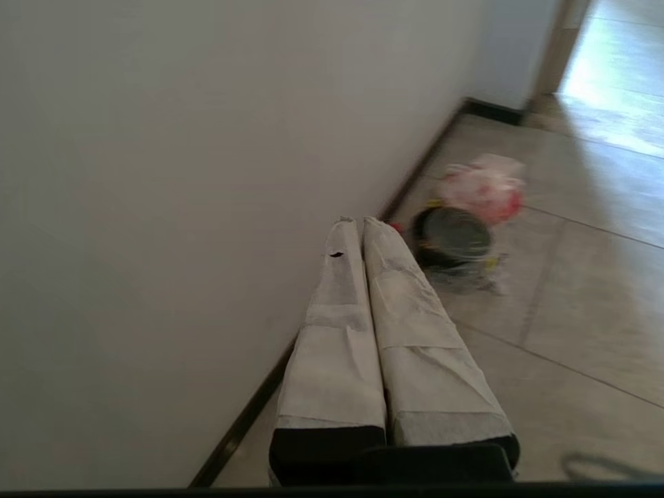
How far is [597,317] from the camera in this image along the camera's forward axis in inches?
35.35

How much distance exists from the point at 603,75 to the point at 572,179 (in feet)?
2.197

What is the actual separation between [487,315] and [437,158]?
539mm

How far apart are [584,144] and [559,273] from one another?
0.536m

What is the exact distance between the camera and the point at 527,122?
1399 mm

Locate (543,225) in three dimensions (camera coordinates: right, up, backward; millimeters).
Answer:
(503, 55, -1080)

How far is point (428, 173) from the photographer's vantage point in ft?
4.042

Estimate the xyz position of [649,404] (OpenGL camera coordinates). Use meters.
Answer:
(0.541, -0.266, -0.773)

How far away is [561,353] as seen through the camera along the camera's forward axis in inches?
33.29

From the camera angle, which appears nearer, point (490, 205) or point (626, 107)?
point (490, 205)

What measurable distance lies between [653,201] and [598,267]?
0.307 m

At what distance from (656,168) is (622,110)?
1.008 ft

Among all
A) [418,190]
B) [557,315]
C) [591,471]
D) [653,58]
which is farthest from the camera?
[653,58]

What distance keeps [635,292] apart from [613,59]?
1.162 metres

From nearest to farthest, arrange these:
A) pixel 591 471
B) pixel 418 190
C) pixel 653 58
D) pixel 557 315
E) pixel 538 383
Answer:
1. pixel 591 471
2. pixel 538 383
3. pixel 557 315
4. pixel 418 190
5. pixel 653 58

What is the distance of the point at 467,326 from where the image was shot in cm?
89.0

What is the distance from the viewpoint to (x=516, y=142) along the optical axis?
4.342 ft

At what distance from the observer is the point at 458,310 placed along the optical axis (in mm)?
915

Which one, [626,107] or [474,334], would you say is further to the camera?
[626,107]

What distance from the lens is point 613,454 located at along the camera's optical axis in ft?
2.355

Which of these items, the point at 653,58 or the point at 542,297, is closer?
the point at 542,297

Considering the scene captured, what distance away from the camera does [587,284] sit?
0.956 metres

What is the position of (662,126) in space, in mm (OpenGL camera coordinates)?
(987, 367, -1367)
